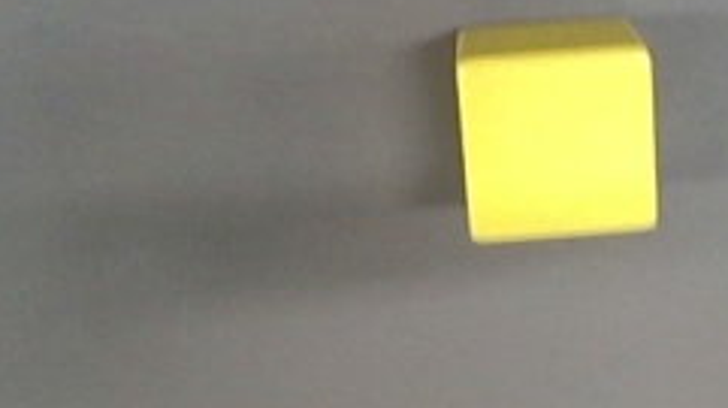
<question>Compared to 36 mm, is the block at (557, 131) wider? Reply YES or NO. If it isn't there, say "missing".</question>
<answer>YES.</answer>
